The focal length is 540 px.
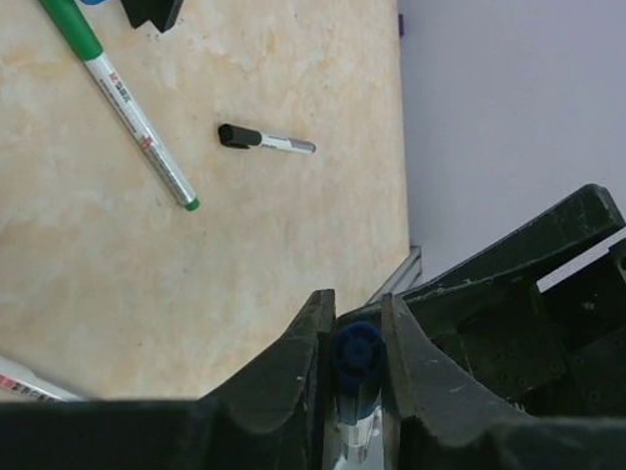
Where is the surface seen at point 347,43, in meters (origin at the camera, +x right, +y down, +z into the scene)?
(0.039, -0.207, 0.583)

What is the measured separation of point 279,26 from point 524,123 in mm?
512

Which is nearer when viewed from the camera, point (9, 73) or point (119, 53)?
point (9, 73)

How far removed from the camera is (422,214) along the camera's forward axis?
2.962ft

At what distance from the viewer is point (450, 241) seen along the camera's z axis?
896 millimetres

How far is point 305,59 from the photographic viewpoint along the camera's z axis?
479 millimetres

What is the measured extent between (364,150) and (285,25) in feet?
0.743

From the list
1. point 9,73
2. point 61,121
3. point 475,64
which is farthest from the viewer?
point 475,64

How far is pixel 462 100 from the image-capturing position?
834mm

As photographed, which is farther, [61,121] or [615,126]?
[615,126]

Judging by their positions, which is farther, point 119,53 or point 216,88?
point 216,88

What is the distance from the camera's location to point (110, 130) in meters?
0.267

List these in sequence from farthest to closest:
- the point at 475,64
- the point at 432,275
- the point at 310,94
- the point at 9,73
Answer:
the point at 432,275 > the point at 475,64 > the point at 310,94 > the point at 9,73

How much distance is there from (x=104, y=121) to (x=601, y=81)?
73.1cm

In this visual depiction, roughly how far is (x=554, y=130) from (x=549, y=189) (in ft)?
0.296

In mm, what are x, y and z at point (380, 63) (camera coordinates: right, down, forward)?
(90, -225, 703)

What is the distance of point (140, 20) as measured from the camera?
27.6 cm

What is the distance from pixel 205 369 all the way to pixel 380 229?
40.5 cm

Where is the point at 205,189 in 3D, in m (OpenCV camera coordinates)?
(-0.066, -0.028, 0.341)

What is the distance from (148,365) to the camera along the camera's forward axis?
0.960 ft

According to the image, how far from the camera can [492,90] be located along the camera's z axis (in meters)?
0.813

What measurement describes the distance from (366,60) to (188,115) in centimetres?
37.9

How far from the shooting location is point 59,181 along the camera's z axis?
241 millimetres
